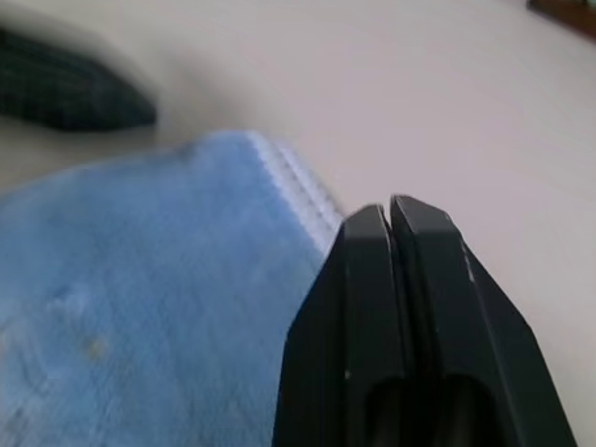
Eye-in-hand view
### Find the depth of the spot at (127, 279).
0.181 m

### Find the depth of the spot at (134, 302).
0.175 m

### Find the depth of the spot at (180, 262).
0.189 m

